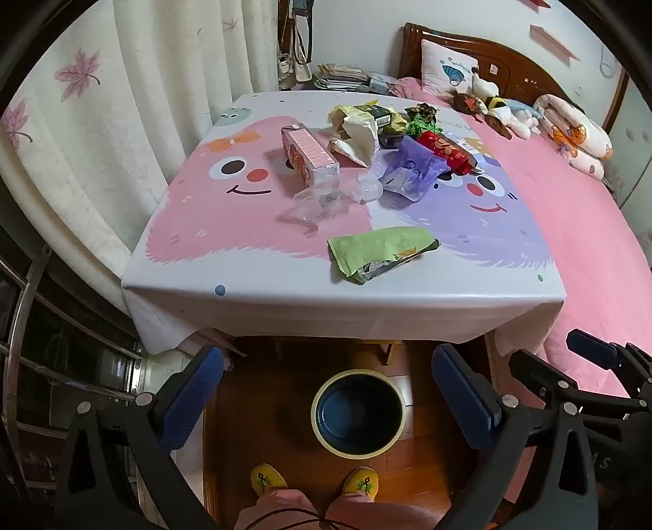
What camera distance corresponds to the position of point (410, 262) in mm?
281

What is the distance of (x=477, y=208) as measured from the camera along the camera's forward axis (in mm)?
337

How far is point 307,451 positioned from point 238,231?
75.1 cm

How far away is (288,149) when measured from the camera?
0.353m

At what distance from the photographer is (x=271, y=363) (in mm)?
838

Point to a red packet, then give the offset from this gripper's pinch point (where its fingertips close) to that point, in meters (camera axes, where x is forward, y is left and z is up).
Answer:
[444,151], offset (0.227, -0.206, 0.249)

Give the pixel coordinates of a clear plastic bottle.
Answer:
[326, 199]

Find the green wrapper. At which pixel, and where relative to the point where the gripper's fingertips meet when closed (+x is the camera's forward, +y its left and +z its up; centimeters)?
(381, 248), offset (12.5, -5.9, 6.3)

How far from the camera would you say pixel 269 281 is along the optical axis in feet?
0.877

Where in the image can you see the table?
[346,297]

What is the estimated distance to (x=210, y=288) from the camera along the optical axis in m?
0.262

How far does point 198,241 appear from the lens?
29.5 centimetres

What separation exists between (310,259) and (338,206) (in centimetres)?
9.1

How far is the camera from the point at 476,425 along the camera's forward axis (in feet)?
0.208

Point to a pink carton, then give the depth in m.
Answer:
(309, 153), 0.307 m

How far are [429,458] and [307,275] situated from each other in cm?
85.7

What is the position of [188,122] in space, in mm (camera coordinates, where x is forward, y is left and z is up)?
(407, 291, 329)

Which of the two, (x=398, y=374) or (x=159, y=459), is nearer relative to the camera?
(x=159, y=459)

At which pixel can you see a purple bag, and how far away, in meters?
(411,167), 0.329 meters

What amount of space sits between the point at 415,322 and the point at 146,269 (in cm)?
36.0

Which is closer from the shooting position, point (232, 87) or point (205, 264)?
point (205, 264)

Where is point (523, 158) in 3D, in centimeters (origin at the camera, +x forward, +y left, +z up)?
(74.3, -86.5, 51.2)

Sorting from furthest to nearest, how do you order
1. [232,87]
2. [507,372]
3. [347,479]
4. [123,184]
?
[347,479] → [232,87] → [507,372] → [123,184]
